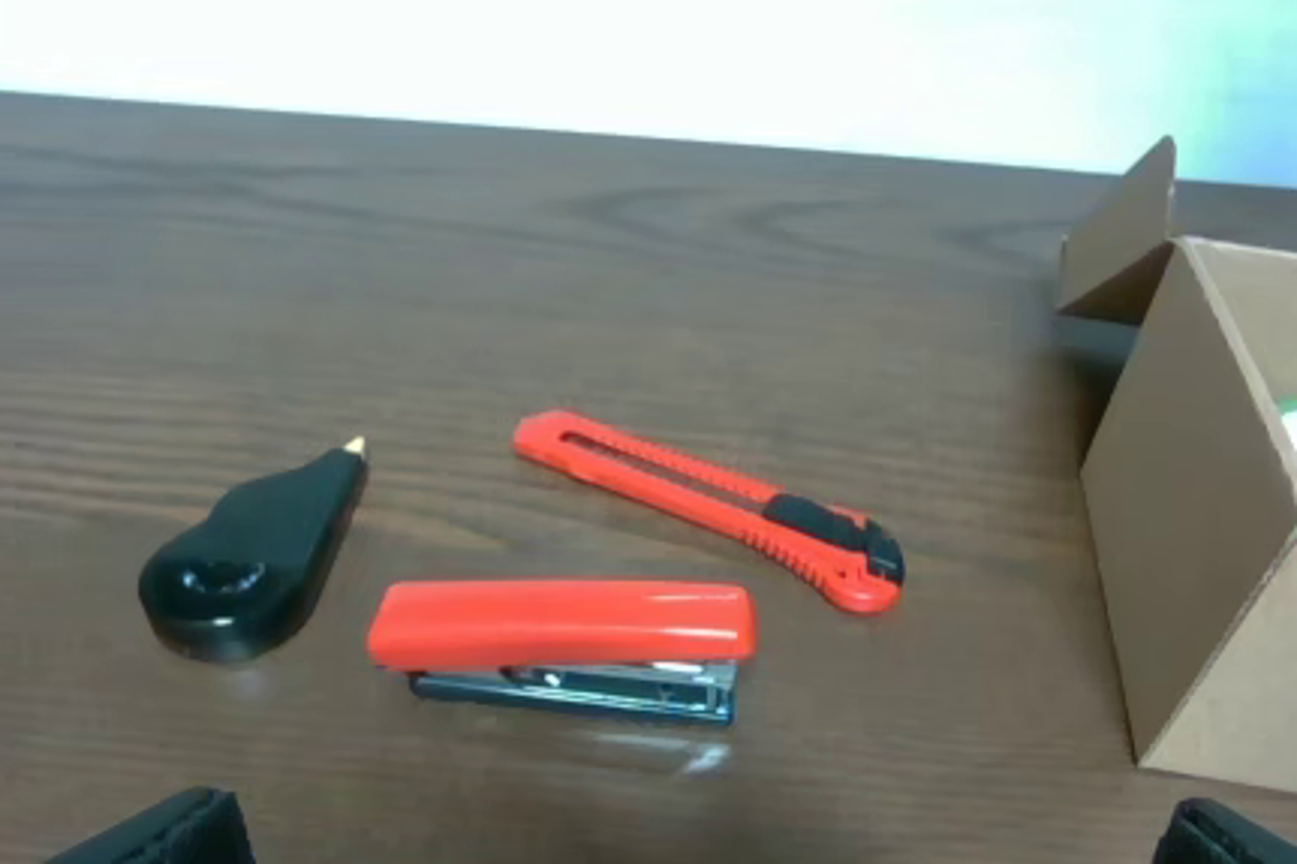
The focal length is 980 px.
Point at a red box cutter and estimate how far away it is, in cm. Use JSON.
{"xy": [826, 543], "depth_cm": 31.9}
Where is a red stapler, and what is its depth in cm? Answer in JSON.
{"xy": [591, 648], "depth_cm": 25.6}
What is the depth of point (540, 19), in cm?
54.7
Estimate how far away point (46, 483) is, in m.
0.33
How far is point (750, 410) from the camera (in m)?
0.39
